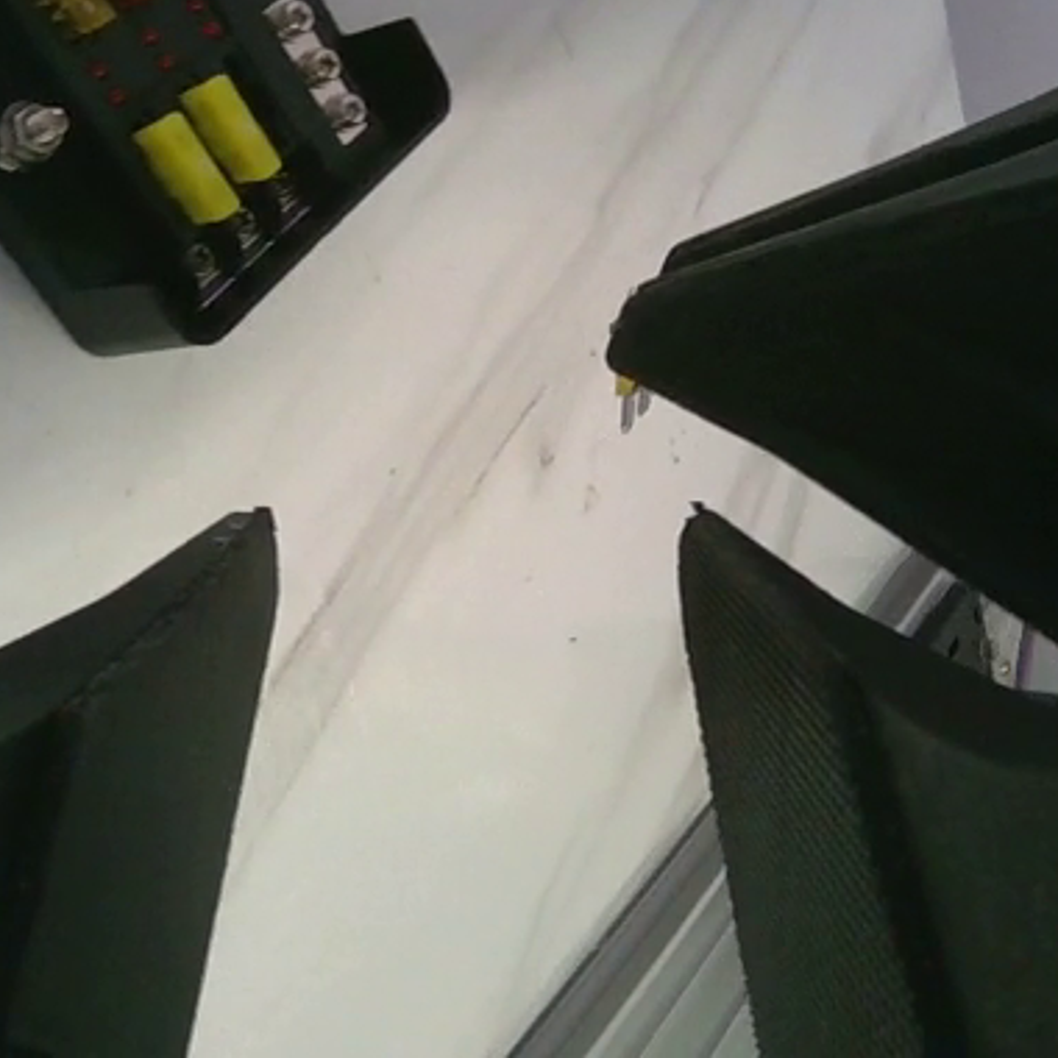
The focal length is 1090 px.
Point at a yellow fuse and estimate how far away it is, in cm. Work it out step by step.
Position in the image: (212, 104)
Edges: (200, 85), (261, 178)
Span in the image = √((261 - 200)² + (178 - 85)²) = 111 px
Actual span ≈ 1.8 cm
Depth = focal length · actual span / span in the image = 1090 · 1.8 / 111 = 17.7 cm
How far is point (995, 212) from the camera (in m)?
0.11
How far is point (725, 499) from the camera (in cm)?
36.8
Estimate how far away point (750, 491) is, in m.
0.38
